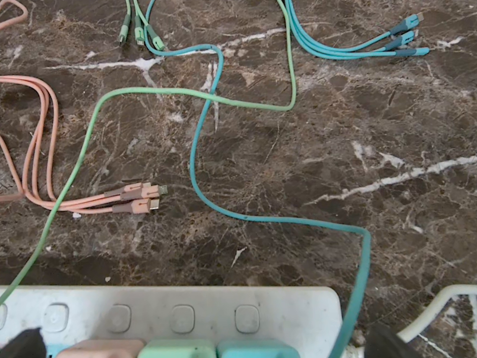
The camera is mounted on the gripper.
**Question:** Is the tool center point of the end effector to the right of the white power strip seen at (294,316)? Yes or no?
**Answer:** No.

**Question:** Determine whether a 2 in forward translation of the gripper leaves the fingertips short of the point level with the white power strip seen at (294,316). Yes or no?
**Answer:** Yes.

